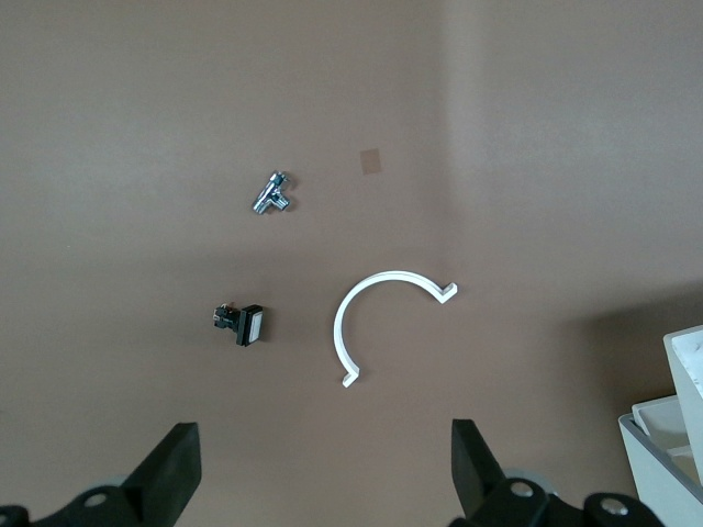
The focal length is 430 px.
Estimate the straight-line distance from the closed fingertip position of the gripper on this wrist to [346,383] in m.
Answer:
0.427

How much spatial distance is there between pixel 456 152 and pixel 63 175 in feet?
1.742

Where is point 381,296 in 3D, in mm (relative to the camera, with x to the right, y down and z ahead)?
(36, 38, 567)

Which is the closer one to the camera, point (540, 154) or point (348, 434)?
point (540, 154)

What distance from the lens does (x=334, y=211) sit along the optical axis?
1.817ft

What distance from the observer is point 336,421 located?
60.3cm

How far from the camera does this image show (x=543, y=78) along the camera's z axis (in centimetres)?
50.3

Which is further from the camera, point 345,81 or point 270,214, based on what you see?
point 270,214

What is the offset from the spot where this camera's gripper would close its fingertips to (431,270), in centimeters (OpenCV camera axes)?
(10.9, -5.9, 39.0)

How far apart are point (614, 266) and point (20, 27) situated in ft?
2.700

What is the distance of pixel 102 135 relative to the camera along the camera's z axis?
0.566 m

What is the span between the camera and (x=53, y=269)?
0.607 metres

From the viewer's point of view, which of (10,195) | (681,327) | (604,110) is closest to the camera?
(604,110)

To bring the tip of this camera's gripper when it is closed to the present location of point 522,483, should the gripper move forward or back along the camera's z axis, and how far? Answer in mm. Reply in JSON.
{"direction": "back", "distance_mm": 61}

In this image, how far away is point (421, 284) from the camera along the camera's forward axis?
54.7 cm

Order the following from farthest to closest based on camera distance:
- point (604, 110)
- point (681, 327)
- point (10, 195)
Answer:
point (10, 195)
point (681, 327)
point (604, 110)

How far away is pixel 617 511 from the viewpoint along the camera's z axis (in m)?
0.092

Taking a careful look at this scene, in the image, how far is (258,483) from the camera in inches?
24.90

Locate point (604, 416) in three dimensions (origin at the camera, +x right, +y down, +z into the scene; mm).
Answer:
(335, 199, 565)

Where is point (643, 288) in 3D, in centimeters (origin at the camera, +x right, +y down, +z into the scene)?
(36.4, 2.5, 53.3)

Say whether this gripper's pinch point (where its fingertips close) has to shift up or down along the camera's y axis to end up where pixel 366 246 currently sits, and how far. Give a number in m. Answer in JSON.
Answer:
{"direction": "up", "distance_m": 0.091}

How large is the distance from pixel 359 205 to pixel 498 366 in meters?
0.282

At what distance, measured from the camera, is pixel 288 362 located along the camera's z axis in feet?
1.955

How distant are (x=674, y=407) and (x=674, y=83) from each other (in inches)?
15.57

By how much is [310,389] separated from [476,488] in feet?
1.650

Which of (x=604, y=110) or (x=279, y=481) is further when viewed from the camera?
(x=279, y=481)

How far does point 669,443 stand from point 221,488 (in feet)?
2.016
